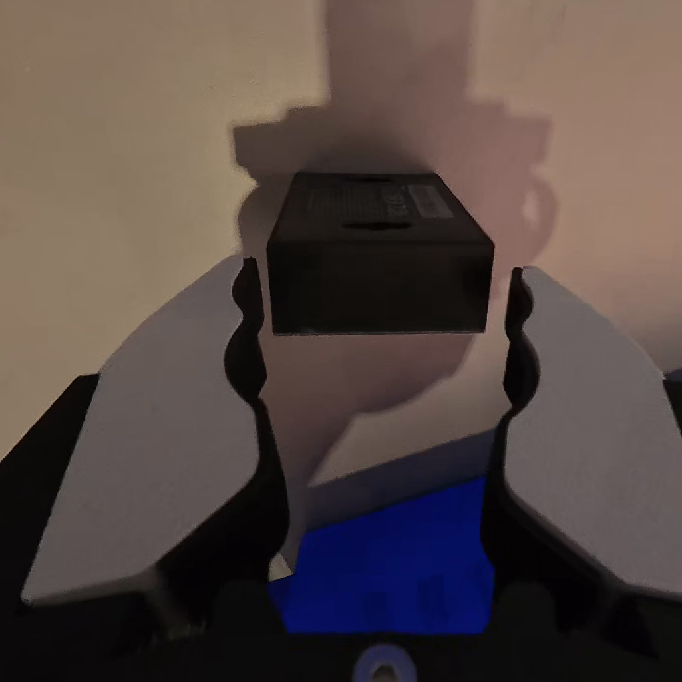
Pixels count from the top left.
distance from camera to the point at x=31, y=347 ... 226 millimetres.
range the point at x=44, y=288 to the point at x=97, y=271 ... 22 millimetres.
Distance (the point at x=10, y=102, the point at x=319, y=523) ... 216 millimetres.
distance the point at x=31, y=347 to the point at x=236, y=319 ... 160 millimetres.
measured depth of the point at x=10, y=102 ... 182 millimetres.
closest to lens, the point at x=236, y=319 or the point at x=97, y=271 ... The point at x=236, y=319.
camera depth of the point at x=431, y=573 ... 222 millimetres.
